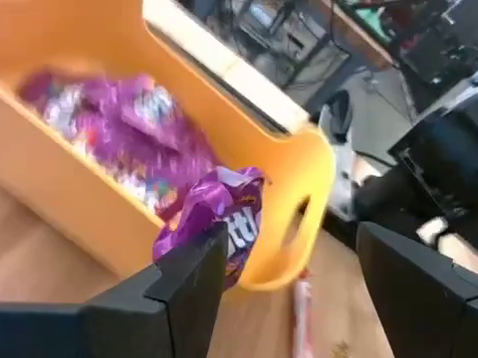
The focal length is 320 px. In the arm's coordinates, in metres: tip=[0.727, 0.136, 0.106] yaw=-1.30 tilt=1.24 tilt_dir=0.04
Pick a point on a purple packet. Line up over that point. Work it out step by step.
Purple packet: pixel (215, 215)
Spot straight below the gripper: (177, 337)
Gap right in the picture ≈ -0.029 m (as if seen from straight overhead; perspective puts the point's pixel right of the landing spot)
Gap up in the picture ≈ -0.001 m
Picture right, in the arm's axes = (cos(yaw), sin(yaw)) = (cos(-1.30), sin(-1.30)) = (0.267, -0.964)
Picture up, in the arm's axes = (-sin(yaw), cos(yaw)) = (0.964, 0.267)
Move = gap right · picture right + gap up · picture up = -0.029 · (0.267, -0.964) + (-0.001) · (0.964, 0.267) = (-0.009, 0.028) m
Target = tip + move = (0.727, 0.136) + (-0.009, 0.028) = (0.718, 0.164) m
Distance to move = √((-0.009)² + 0.028²) = 0.029 m
Lined up already (within 0.02 m)? 0.029 ≥ 0.02, so no
